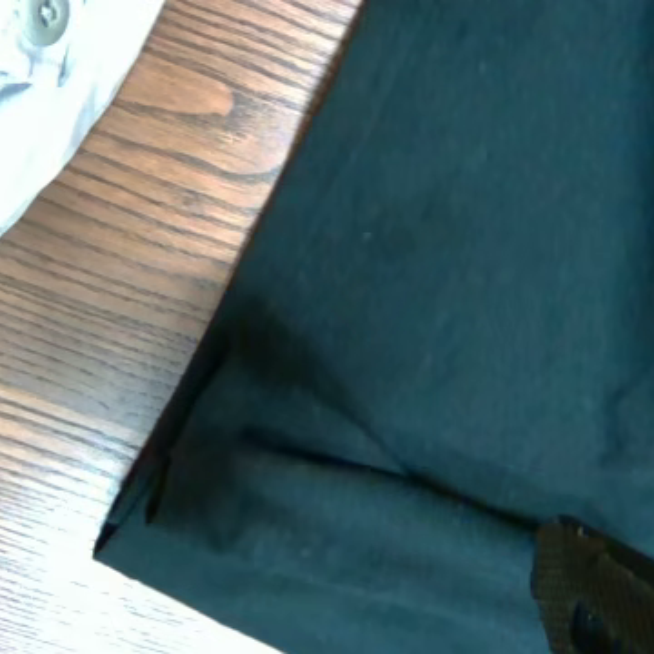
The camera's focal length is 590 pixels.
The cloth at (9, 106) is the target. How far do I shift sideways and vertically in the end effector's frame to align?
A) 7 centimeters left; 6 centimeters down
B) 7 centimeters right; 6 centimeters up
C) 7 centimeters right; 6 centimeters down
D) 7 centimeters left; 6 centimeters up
D
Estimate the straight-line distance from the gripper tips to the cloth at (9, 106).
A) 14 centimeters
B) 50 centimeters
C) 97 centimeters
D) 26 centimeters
A
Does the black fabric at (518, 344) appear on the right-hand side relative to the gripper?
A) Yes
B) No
A
